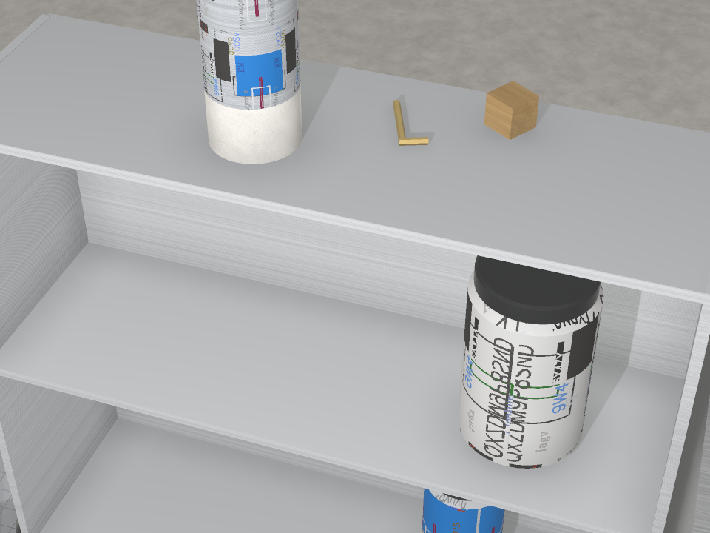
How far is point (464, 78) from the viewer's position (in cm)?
383.6

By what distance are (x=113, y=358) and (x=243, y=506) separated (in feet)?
0.757

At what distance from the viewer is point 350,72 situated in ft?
2.917

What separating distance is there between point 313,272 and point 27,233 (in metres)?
0.222

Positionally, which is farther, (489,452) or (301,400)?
(301,400)

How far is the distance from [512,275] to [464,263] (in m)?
0.143

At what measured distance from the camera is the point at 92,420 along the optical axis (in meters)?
1.167

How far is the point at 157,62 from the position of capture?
2.950ft

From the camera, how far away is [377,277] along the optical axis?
99.9cm

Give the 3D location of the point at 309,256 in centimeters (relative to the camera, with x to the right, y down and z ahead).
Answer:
(-3.6, -0.8, 100.9)

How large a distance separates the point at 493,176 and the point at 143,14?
3.522 metres

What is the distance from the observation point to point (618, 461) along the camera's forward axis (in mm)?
894

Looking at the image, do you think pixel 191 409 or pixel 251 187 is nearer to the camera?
pixel 251 187

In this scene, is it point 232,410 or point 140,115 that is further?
point 232,410

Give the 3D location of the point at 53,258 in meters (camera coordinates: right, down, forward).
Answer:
(-0.242, -0.006, 1.033)

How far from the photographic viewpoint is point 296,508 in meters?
1.134

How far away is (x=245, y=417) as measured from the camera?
0.927 meters
